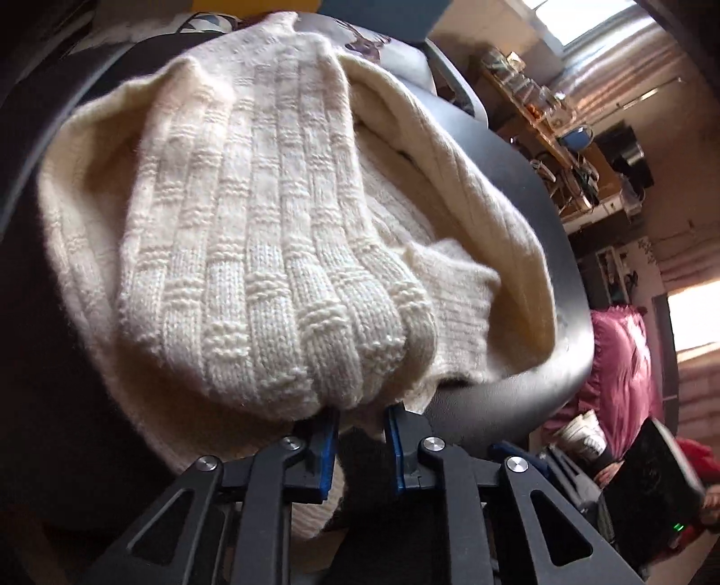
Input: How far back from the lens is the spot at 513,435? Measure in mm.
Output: ~251 millimetres
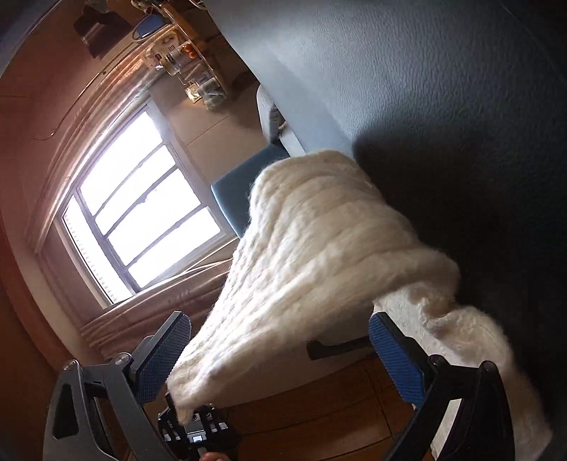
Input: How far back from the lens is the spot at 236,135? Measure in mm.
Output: ~1064 millimetres
